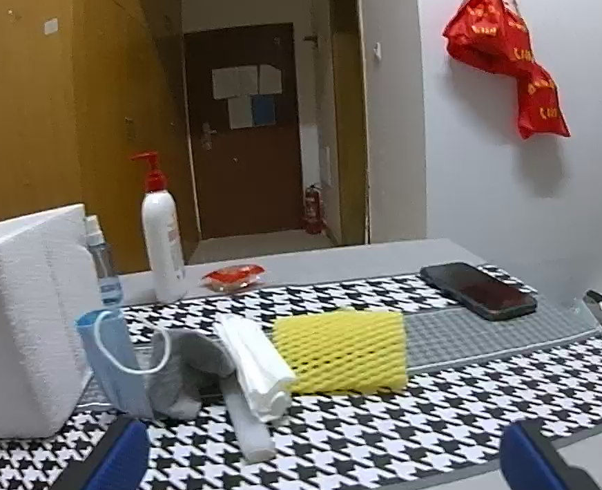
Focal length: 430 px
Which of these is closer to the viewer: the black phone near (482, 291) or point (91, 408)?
Should be point (91, 408).
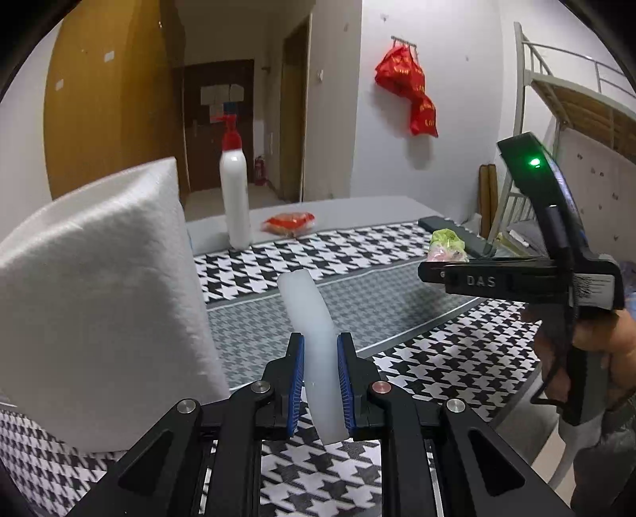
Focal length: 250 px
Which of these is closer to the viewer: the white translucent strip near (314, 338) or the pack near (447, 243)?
Should be the white translucent strip.
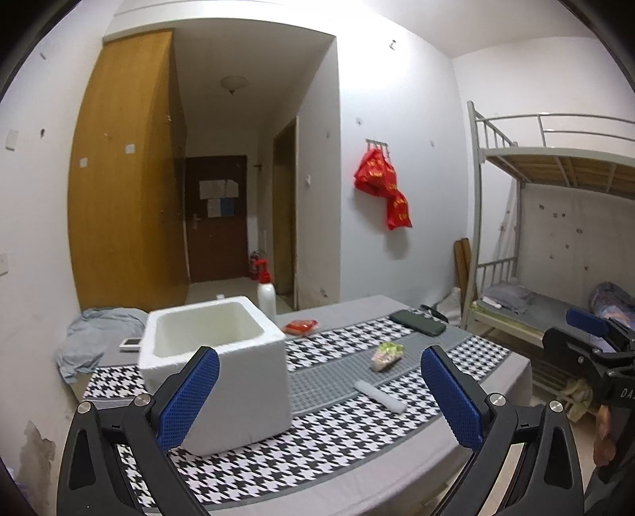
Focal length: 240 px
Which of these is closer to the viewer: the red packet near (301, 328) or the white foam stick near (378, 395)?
Should be the white foam stick.
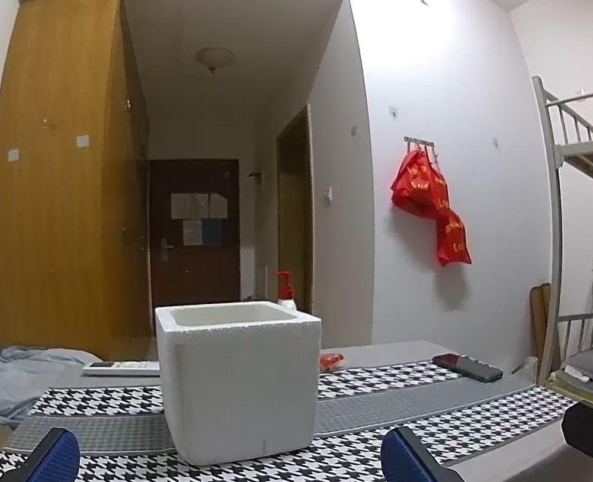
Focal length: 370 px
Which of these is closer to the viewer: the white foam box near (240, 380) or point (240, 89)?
Should be the white foam box near (240, 380).
